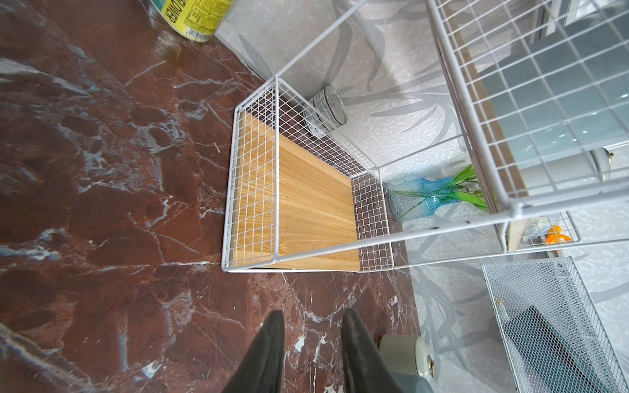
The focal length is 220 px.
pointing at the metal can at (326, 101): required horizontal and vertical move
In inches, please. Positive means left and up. [-1.0, +2.0]
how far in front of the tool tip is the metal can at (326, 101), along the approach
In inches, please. 14.5
